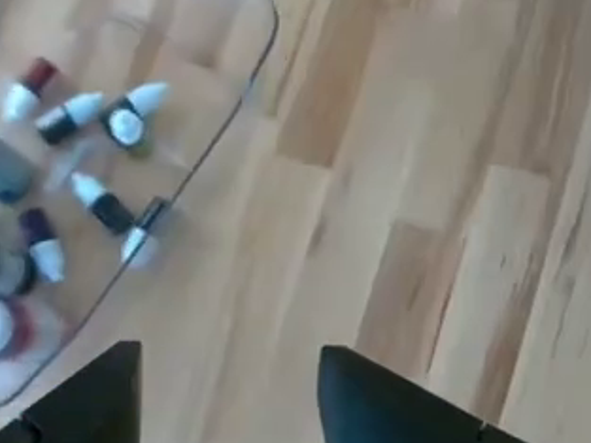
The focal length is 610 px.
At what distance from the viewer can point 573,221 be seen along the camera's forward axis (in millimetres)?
391

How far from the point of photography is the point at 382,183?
1.299 feet

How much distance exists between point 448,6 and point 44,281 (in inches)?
12.39

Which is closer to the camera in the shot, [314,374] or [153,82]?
[314,374]

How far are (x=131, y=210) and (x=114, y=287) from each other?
0.05 metres

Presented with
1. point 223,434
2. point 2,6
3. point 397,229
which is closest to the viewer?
point 223,434

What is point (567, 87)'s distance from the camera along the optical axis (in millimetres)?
411

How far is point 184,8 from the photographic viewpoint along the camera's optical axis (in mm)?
424

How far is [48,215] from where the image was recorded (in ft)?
1.27

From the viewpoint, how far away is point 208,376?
365 mm

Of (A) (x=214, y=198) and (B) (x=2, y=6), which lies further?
(B) (x=2, y=6)

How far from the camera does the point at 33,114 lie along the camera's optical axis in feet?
1.32

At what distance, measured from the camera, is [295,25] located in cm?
42.1

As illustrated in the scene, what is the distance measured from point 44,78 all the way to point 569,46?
332 millimetres

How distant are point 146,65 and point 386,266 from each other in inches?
8.16

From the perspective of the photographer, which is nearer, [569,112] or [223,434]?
[223,434]

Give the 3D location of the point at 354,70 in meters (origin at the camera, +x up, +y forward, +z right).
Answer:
(0.096, 0.413, 0.035)

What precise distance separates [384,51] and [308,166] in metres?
0.09

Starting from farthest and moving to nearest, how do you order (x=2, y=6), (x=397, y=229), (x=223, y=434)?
(x=2, y=6), (x=397, y=229), (x=223, y=434)

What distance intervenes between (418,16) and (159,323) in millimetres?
257

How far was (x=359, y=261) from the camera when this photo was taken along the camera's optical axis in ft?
1.26

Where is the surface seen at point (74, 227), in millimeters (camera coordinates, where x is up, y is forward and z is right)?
(-3, 386, -145)

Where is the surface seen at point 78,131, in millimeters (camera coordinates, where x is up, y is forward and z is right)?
(62, 401, -147)
